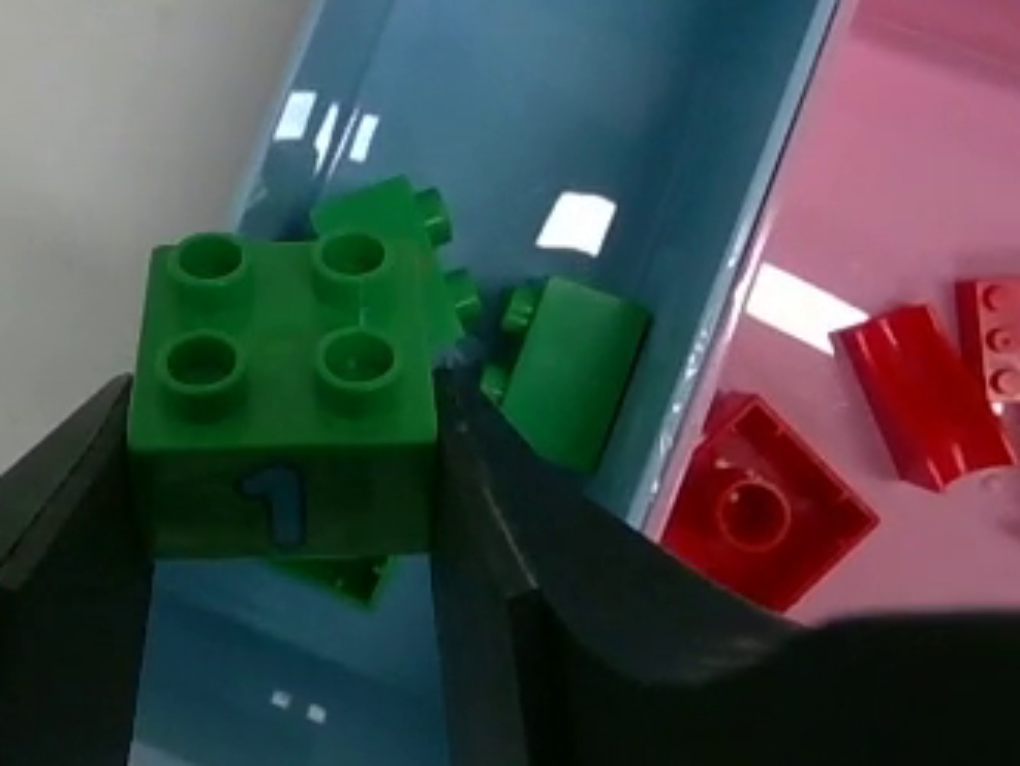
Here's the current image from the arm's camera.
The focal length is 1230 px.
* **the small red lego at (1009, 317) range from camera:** 230mm.
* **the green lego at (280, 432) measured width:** 32mm.
